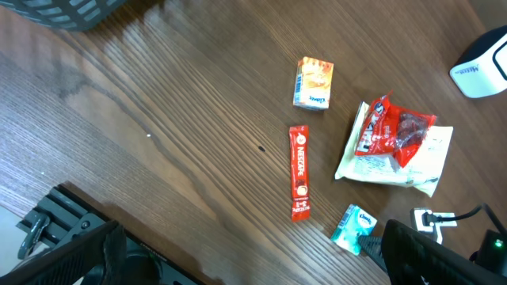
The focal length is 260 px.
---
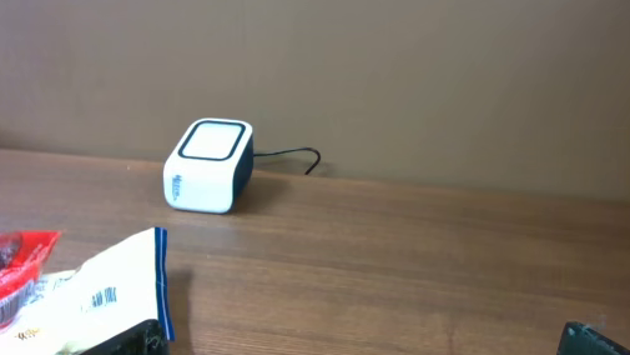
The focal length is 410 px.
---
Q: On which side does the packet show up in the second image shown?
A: left
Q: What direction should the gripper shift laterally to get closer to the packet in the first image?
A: right
